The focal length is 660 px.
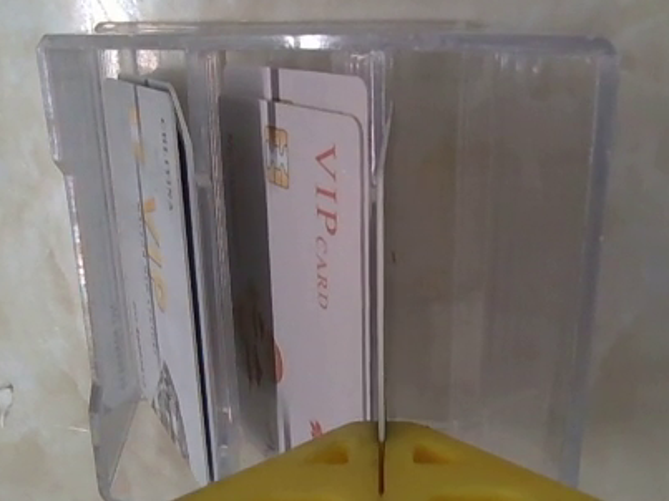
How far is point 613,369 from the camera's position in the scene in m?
0.164

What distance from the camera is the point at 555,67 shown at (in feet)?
0.472

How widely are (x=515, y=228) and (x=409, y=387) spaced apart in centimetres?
5.3

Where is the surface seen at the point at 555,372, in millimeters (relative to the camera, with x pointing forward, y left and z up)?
(168, -57, -32)

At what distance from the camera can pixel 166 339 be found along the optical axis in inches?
5.99

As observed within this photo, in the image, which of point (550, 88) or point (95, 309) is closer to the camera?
point (550, 88)

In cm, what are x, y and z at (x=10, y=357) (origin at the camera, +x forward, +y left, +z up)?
(20.7, 9.8, -3.2)

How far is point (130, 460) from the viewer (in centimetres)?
20.9

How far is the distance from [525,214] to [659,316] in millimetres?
42

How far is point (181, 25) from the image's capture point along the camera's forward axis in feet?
0.528

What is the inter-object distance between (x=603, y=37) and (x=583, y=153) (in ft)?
0.087

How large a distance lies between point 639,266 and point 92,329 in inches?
5.81

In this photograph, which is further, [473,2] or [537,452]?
[537,452]

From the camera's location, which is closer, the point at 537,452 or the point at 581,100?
the point at 581,100

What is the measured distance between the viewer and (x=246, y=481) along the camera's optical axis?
7.6 centimetres

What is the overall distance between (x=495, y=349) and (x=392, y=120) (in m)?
0.065

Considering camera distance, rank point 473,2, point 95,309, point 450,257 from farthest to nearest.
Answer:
1. point 95,309
2. point 450,257
3. point 473,2

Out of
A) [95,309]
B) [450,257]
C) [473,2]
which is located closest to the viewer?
[473,2]

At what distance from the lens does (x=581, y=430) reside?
0.172 m

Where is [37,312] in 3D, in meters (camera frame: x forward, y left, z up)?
(0.200, 0.087, -0.018)

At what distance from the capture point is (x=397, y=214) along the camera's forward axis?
6.38 inches

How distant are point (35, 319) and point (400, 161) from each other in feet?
0.395

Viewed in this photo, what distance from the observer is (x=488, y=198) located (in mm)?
157
